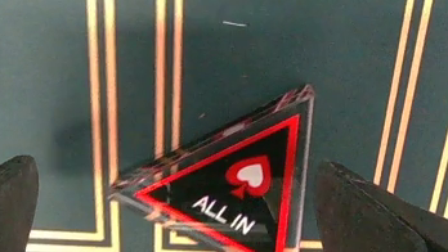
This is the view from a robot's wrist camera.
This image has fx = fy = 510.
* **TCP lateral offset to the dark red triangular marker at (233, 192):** 2 centimeters to the right
